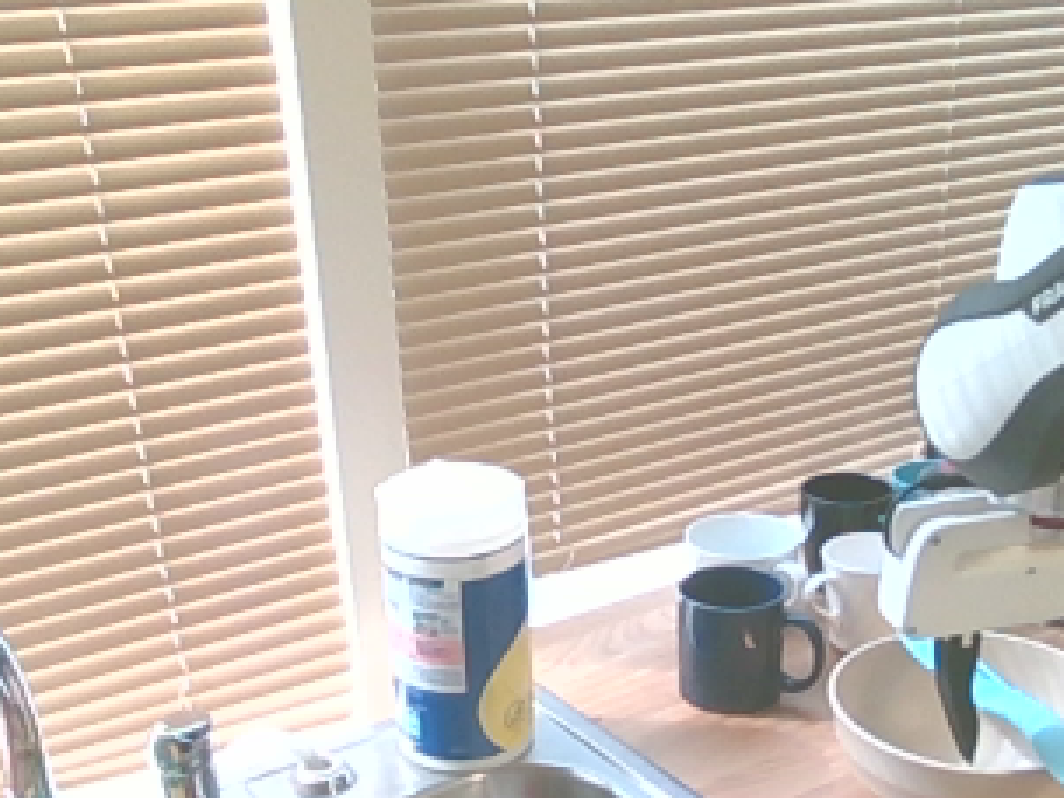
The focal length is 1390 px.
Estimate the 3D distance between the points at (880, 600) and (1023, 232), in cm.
21.9
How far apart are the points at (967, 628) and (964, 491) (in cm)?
8.4
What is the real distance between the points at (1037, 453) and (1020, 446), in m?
0.008
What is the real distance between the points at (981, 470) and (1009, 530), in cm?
15.3
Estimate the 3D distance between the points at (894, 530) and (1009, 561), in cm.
7.0
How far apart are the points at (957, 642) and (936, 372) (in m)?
0.223
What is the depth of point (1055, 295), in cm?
57.5
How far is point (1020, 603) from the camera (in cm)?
79.9
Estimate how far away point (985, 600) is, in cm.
79.4
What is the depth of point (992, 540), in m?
0.779
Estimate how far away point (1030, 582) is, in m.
0.794
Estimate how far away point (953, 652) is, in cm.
81.4
